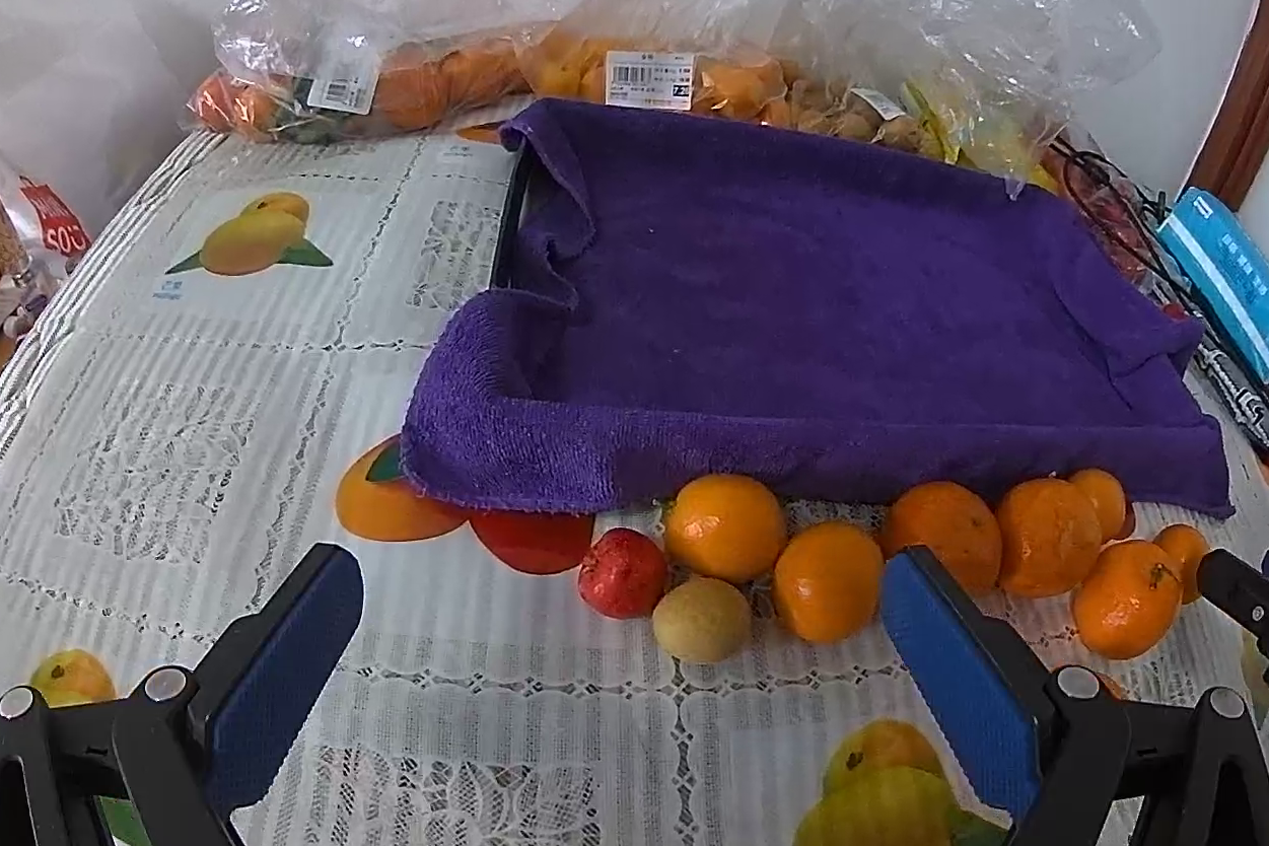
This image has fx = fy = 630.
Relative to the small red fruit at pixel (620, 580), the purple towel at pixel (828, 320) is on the right in the image.
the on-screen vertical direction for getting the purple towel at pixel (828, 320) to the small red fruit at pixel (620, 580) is down
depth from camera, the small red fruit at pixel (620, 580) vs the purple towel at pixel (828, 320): closer
